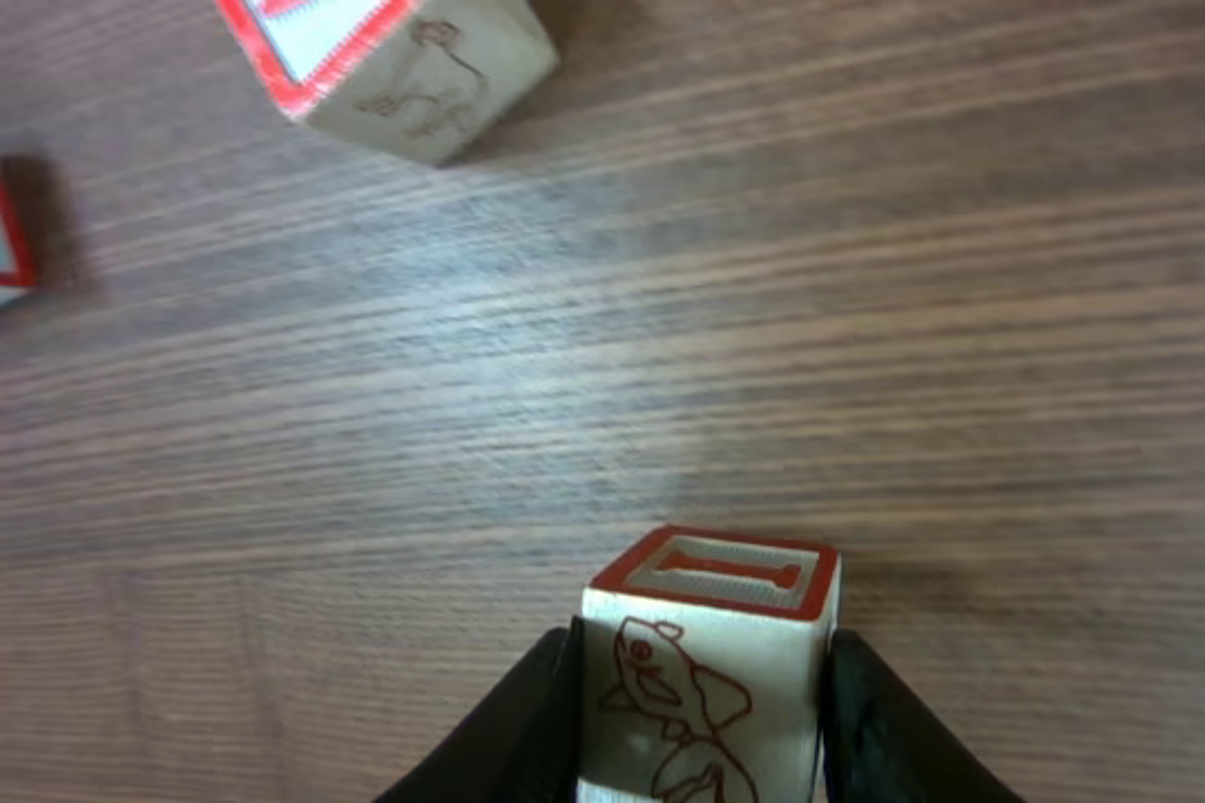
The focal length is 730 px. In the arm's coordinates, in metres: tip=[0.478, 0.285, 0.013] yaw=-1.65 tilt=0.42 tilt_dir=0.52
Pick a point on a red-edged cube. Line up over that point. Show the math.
Red-edged cube: at (712, 607)
Going straight down, the gripper lands at: (703, 664)
Offset right in the picture ~ 0.003 m
Offset up in the picture ~ 0.011 m
Picture right, in the arm's axes = (cos(yaw), sin(yaw)) = (cos(-1.65), sin(-1.65)) = (-0.079, -0.997)
Picture up, in the arm's axes = (-sin(yaw), cos(yaw)) = (0.997, -0.079)
Move = offset right * picture right + offset up * picture up = 0.003 * (-0.079, -0.997) + 0.011 * (0.997, -0.079) = (0.011, -0.004) m
New position = tip + move = (0.478, 0.285) + (0.011, -0.004) = (0.489, 0.281) m
Length of the move = sqrt(0.011**2 + (-0.004)**2) = 0.012 m
Lined up to begin with (within 0.02 m)? 0.012 < 0.02, so yes
